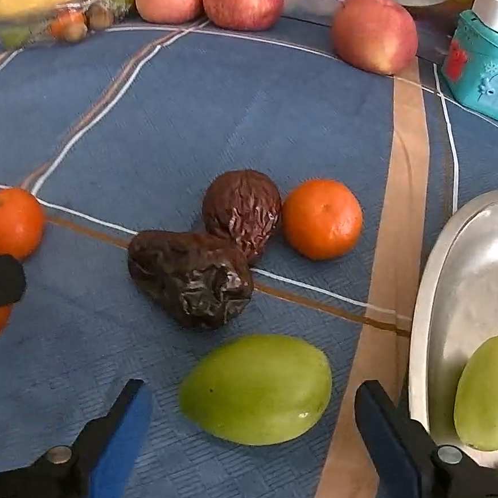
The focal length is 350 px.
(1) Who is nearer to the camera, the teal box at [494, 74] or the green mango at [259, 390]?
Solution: green mango
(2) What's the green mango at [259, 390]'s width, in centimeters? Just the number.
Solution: 5.1
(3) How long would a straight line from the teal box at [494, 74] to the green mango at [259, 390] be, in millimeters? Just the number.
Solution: 306
